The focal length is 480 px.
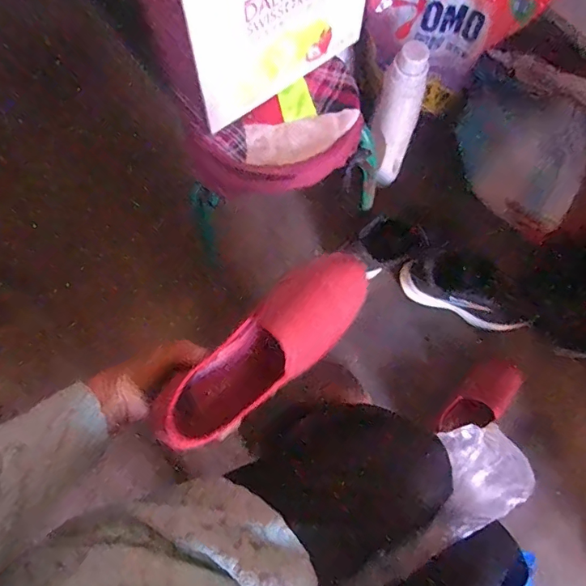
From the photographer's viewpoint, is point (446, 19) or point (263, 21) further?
point (446, 19)

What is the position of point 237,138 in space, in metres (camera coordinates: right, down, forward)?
(-0.078, -0.217, 0.675)

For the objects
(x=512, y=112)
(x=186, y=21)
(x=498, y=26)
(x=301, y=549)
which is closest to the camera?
(x=301, y=549)

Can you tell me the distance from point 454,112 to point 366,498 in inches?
29.40

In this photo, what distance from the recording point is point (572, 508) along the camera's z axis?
2.916 ft

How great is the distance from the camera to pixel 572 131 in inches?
33.14

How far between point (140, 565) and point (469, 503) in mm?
293

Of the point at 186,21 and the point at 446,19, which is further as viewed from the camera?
the point at 446,19

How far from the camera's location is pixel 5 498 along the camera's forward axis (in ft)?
1.18

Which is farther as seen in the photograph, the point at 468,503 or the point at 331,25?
the point at 331,25

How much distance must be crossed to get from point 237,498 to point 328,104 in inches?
21.13

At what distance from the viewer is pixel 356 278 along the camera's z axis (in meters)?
0.44

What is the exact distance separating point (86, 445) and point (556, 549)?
0.87 metres

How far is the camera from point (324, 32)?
0.67m

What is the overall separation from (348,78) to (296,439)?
52.0 cm

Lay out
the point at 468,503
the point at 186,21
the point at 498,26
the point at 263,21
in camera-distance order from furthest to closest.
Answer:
the point at 498,26
the point at 263,21
the point at 186,21
the point at 468,503

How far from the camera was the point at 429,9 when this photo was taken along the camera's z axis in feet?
2.53

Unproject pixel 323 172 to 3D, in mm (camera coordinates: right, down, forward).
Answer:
(44, -173, 688)

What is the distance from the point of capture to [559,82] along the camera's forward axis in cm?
80.7

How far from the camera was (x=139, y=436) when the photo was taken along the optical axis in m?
0.45

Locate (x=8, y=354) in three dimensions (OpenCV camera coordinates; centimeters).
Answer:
(-54.8, 11.9, 92.3)

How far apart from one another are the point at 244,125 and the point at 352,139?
0.16 m

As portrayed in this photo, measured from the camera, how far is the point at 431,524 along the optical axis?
427 mm
